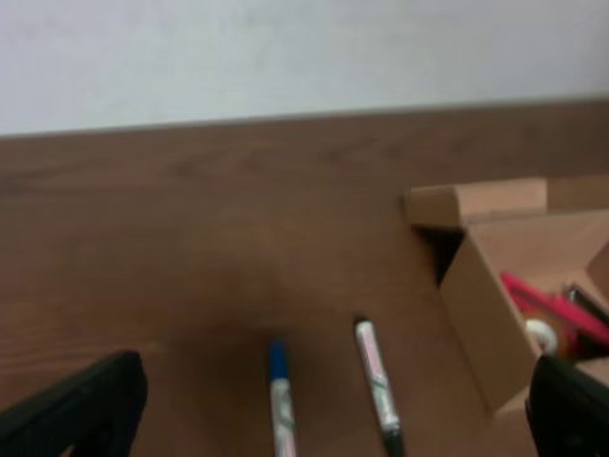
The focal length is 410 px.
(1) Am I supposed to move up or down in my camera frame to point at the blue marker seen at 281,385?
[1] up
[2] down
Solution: 2
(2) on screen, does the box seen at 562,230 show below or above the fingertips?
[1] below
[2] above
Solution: 2
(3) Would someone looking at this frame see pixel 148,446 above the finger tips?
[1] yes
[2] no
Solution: 2
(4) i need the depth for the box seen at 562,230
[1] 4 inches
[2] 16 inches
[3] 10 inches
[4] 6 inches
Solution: 2
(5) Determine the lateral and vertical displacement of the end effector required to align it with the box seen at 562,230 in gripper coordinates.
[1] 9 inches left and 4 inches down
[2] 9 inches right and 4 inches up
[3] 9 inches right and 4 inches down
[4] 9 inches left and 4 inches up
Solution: 3
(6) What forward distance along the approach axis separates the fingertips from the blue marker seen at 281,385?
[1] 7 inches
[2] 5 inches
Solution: 1
